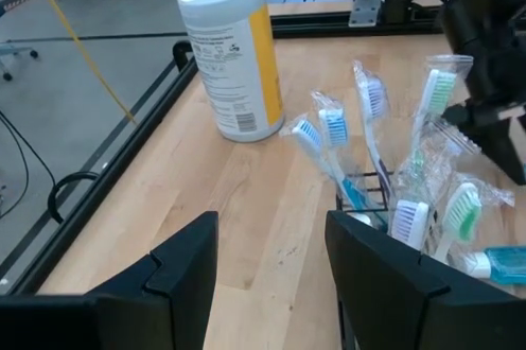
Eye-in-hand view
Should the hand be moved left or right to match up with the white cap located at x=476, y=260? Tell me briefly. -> With the gripper as reference, the white cap located at x=476, y=260 sits to the right.
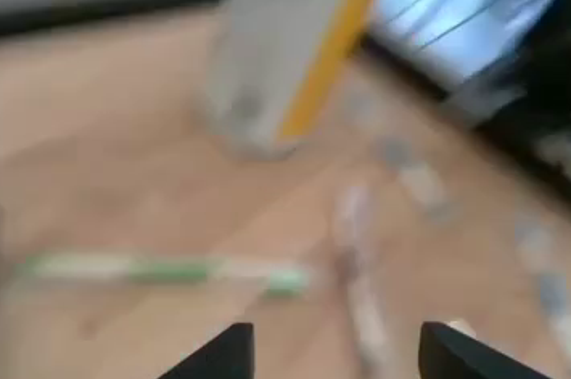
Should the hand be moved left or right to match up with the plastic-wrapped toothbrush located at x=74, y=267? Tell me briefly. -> With the gripper as reference, the plastic-wrapped toothbrush located at x=74, y=267 sits to the left.
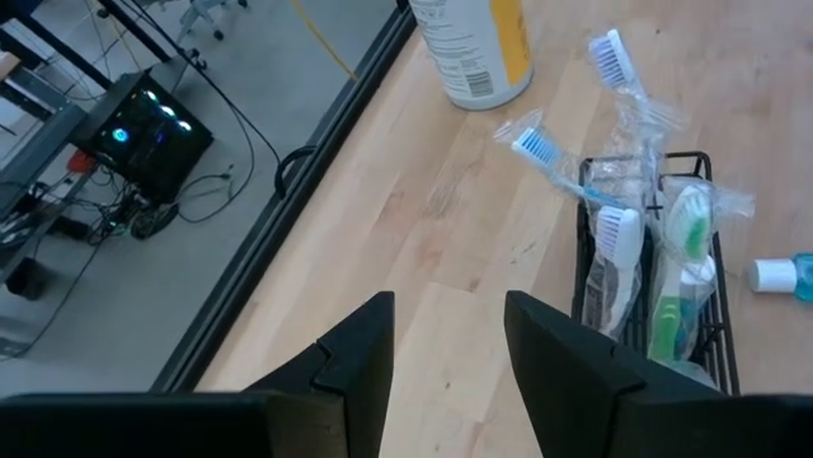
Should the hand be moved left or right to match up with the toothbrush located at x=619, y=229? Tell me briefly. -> With the gripper as reference, the toothbrush located at x=619, y=229 sits to the right.
